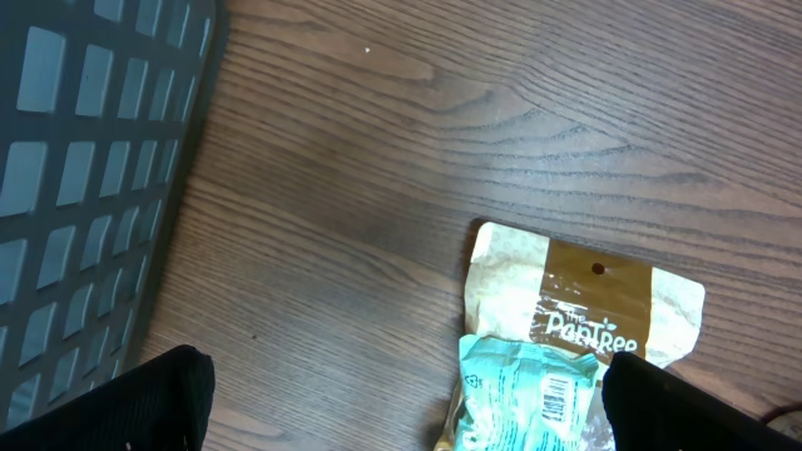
- What advance is still needed to bring the fingertips level with the grey basket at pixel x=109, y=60? Round it.
- approximately 9 cm
- Report fingertip-to-teal packet range. Round it.
- approximately 17 cm
- Relative to the gripper's current aim, how far over and up or down is the grey basket? Round it.
- left: 11 cm / up: 6 cm
